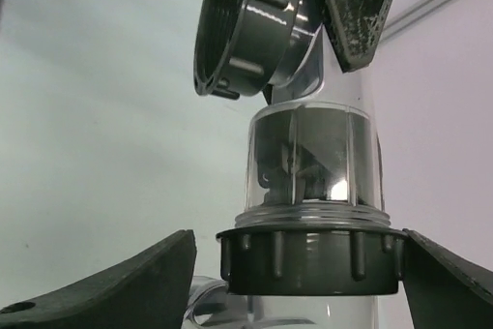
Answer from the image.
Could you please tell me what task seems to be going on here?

A gripper seems to be handling or fitting together threaded plastic pipe parts.

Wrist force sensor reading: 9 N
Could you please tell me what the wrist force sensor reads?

The wrist force sensor reads 9 N.

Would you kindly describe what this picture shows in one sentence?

Dark gripper fingers are on either side of a dark ribbed ring below a clear plastic cylinder, with another dark round opening above it and a pale background behind.

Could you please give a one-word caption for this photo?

Plumbing

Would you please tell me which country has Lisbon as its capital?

Portugal

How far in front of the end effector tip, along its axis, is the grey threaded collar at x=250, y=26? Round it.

0.04 metres

